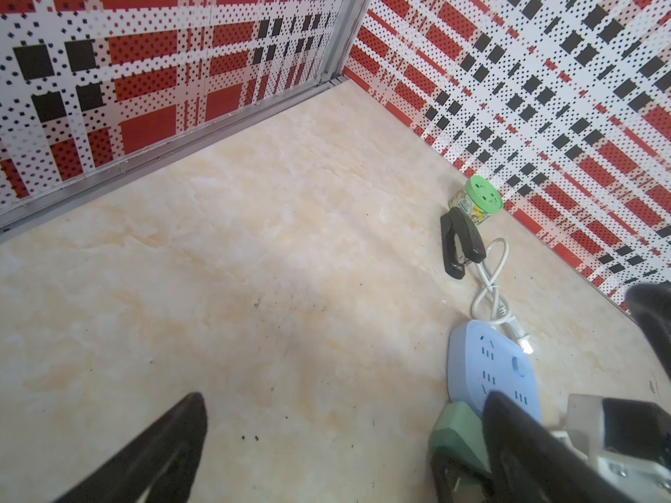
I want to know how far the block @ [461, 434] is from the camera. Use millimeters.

around 239 millimeters

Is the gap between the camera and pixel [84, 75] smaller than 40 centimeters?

yep

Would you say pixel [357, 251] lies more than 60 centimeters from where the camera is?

nope

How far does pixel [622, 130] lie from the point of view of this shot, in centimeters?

around 46.0 centimeters

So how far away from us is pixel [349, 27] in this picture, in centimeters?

around 53.4 centimeters

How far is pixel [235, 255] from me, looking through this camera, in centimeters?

around 26.7 centimeters

